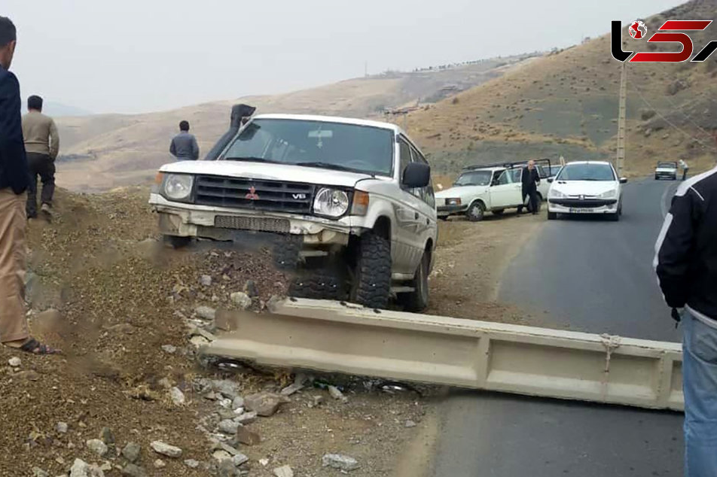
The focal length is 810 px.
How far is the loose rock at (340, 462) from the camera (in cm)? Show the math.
Edge pixels: (322, 456), (359, 467)
Real size ≈ 22.0 cm
Apparent size = √((359 - 322)² + (467 - 456)²) = 39 px
Distance from the camera = focal length · real size / apparent size = 810 · 22.0 / 39 = 456.9 cm
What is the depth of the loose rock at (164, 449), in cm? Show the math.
Edge pixels: (149, 443), (181, 455)
Real size ≈ 18.1 cm
Apparent size = √((181 - 149)² + (455 - 443)²) = 34 px
Distance from the camera = focal length · real size / apparent size = 810 · 18.1 / 34 = 431.2 cm
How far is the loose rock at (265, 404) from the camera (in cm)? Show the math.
Edge pixels: (243, 401), (286, 401)
Real size ≈ 28.3 cm
Apparent size = 286 - 243 = 43 px
Distance from the camera = focal length · real size / apparent size = 810 · 28.3 / 43 = 533.1 cm
